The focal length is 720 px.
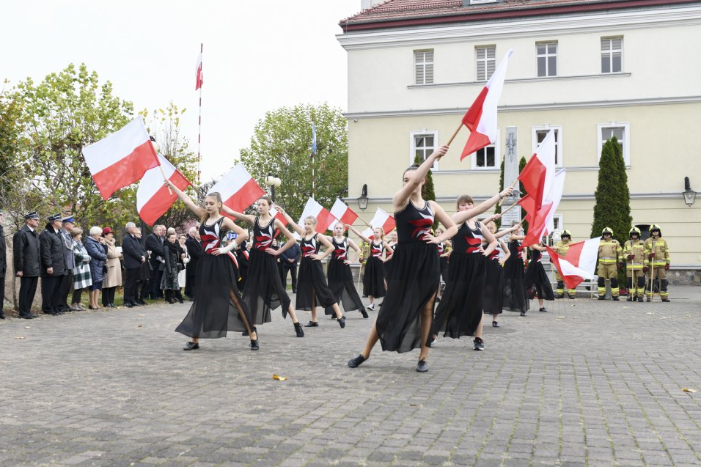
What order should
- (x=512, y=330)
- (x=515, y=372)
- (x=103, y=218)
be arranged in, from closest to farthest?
(x=515, y=372) → (x=512, y=330) → (x=103, y=218)

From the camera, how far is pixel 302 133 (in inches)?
2330

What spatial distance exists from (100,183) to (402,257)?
4795 millimetres

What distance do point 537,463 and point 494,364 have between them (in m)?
4.10

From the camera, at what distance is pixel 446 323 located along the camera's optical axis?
9.73 metres

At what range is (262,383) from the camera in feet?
22.3

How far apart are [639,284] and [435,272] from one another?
15.8 meters

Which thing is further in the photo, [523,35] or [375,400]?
[523,35]

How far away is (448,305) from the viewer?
385 inches

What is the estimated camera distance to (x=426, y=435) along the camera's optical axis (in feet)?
16.0

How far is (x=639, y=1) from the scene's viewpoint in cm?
3156

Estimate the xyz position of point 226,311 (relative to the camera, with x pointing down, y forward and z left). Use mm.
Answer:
(1015, 9272, 1598)

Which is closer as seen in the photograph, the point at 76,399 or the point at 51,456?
the point at 51,456

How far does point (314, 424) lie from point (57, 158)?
2485cm

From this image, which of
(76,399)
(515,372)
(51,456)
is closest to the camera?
(51,456)

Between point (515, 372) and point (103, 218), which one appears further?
point (103, 218)

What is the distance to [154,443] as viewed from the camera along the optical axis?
4.64m

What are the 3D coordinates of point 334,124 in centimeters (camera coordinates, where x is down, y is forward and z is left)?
(-929, 6094, 134)

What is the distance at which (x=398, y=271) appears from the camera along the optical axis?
766cm

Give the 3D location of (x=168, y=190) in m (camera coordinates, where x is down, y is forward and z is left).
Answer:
(-0.69, 11.58, 2.94)

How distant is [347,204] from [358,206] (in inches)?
40.8

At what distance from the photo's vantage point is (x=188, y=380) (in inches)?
276

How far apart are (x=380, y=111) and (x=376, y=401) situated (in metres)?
29.6
